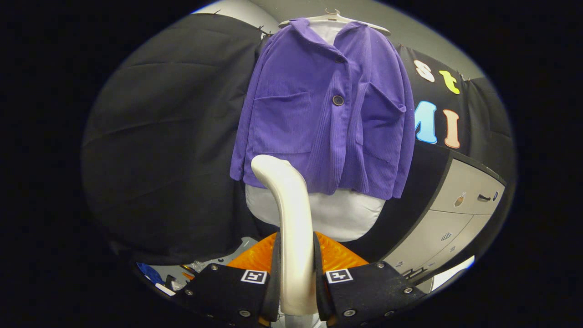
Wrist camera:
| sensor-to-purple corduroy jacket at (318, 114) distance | 27 cm |
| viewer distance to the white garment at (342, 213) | 30 cm |
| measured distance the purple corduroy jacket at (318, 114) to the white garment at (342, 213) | 24 cm |
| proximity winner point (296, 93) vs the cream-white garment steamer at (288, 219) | the cream-white garment steamer at (288, 219) |
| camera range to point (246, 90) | 81 cm |
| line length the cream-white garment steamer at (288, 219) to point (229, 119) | 86 cm |
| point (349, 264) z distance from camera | 7 cm |
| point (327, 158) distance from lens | 26 cm |
